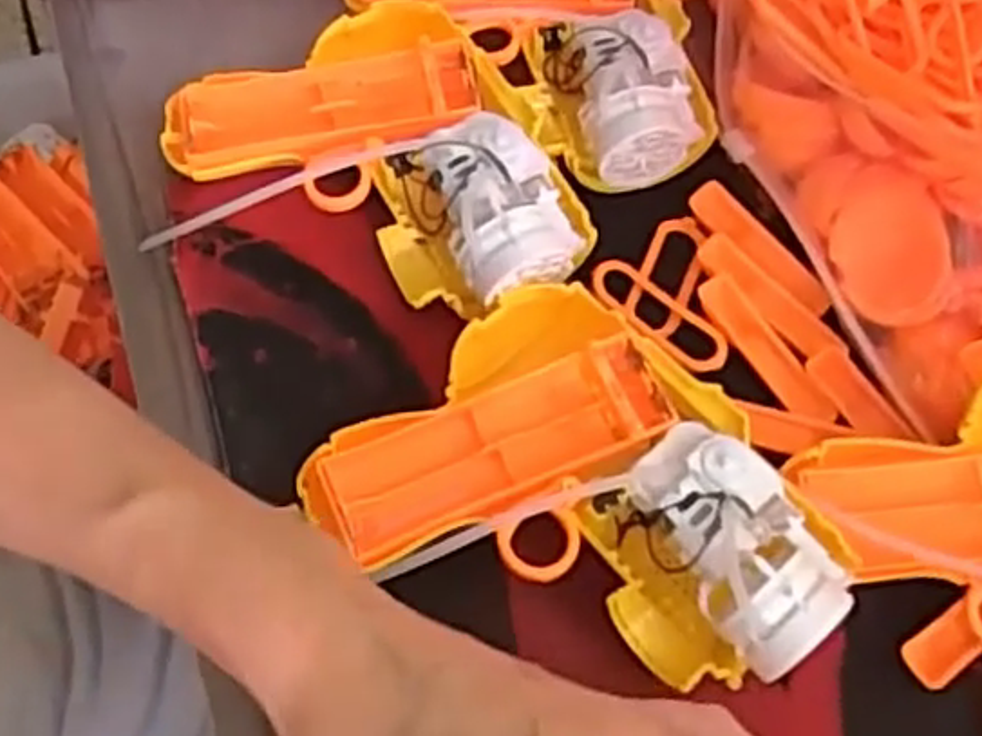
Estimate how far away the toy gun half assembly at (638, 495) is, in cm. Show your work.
Edge pixels: (459, 337), (802, 663)
Real span ~ 14.5 cm
Span in pixels = sqrt((802 - 459)**2 + (663 - 337)**2) = 473 px
Focal length ~ 1140 px
Distance from the camera = focal length * real span / span in pixels = 1140 * 14.5 / 473 = 34.9 cm
